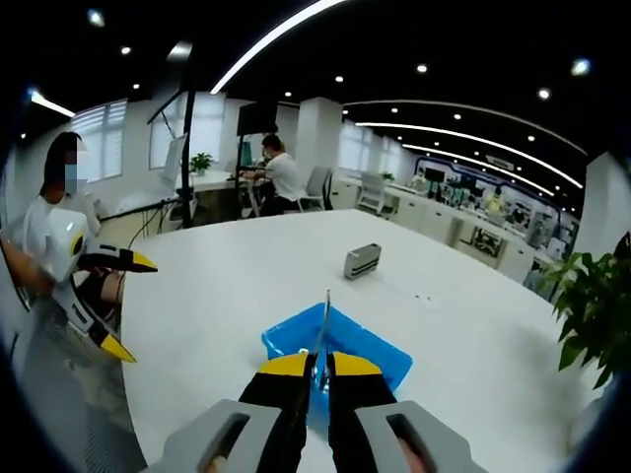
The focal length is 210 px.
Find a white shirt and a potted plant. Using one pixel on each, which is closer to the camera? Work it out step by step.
White shirt: at (281, 169), depth ≈ 213.1 cm
Potted plant: at (200, 162), depth ≈ 258.5 cm
Depths: 213.1 < 258.5
Closer to the camera: white shirt
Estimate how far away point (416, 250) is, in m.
0.743
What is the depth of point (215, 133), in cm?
365.9
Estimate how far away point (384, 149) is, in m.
5.830
